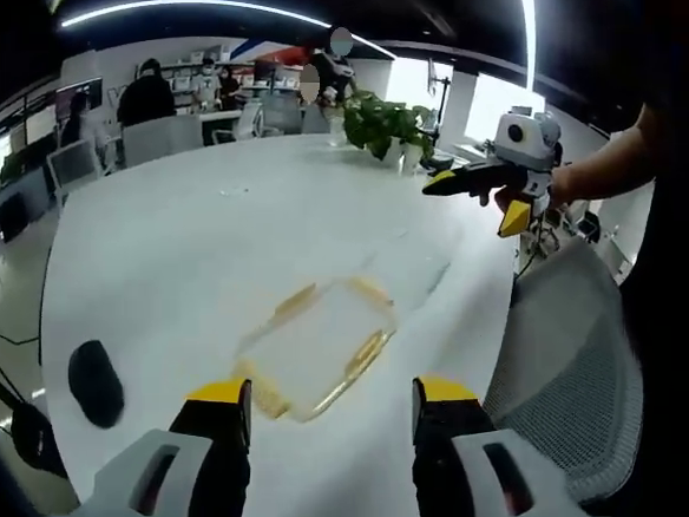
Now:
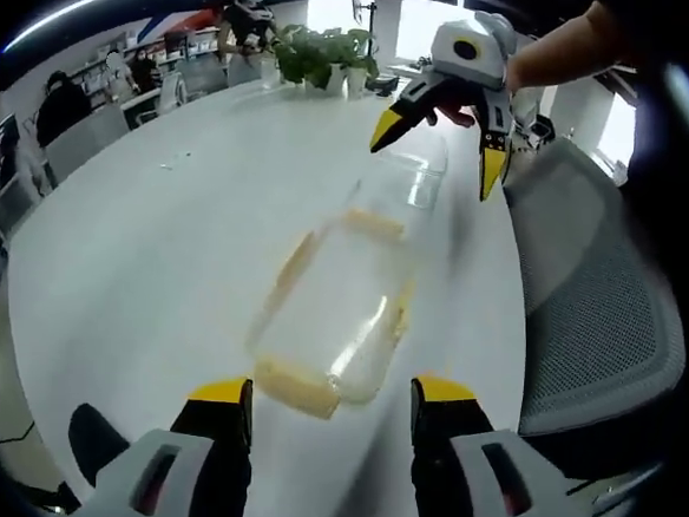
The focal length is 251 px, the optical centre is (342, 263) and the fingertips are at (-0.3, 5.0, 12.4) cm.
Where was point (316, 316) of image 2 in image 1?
[297, 346]
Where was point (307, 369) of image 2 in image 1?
[274, 381]
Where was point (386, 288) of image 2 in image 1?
[360, 342]
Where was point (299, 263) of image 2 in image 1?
[298, 305]
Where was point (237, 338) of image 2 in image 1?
[227, 349]
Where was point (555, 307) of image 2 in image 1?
[517, 418]
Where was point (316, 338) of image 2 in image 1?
[290, 363]
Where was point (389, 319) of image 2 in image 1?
[351, 365]
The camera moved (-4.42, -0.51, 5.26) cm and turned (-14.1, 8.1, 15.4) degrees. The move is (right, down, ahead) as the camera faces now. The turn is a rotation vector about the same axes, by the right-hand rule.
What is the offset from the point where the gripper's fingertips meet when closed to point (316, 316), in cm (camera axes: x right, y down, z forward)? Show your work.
In image 1: (297, 346)
Lens distortion: small
With the camera's turn undone = (297, 346) rotated by (14.1, -8.1, -15.4) degrees = (278, 297)
Disparity in x = 278 - 316 = -38 px
Pixels from centre = 278 - 342 = -64 px
Depth = (focal length * move right - pixels from centre * move ahead) / disparity = (251 * (-4.42) - (-64) * 5.26) / (-38) = (-1109.42 - (-336.64)) / (-38) = -772.78 / (-38) = 20.3 cm
Right of the camera = (x - centre x) * depth / focal length = (316 - 342) * 20.3 / 251 = -2.1 cm
Down from the camera = (y - centre y) * depth / focal length = (316 - 263) * 20.3 / 251 = 4.3 cm
From the fingertips = (right, down, depth) - fingertips = (-2.1, 4.3, 20.3) - (-0.3, 5.0, 12.4) = (-1.8, -0.7, 7.9) cm
Between the fingers? no
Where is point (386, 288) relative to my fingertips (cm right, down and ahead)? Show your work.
In image 1: (360, 342)
Lens distortion: small
With the camera's turn undone = (360, 342) rotated by (14.1, -8.1, -15.4) degrees = (336, 276)
Disparity in x = 336 - 386 = -50 px
Pixels from centre = 336 - 342 = -6 px
Depth = (focal length * move right - pixels from centre * move ahead) / disparity = (251 * (-4.42) - (-6) * 5.26) / (-50) = (-1109.42 - (-31.56)) / (-50) = -1077.86 / (-50) = 21.6 cm
Right of the camera = (x - centre x) * depth / focal length = (386 - 342) * 21.6 / 251 = 3.8 cm
Down from the camera = (y - centre y) * depth / focal length = (288 - 263) * 21.6 / 251 = 2.2 cm
From the fingertips = (right, down, depth) - fingertips = (3.8, 2.2, 21.6) - (-0.3, 5.0, 12.4) = (4.1, -2.8, 9.2) cm
Between the fingers? no
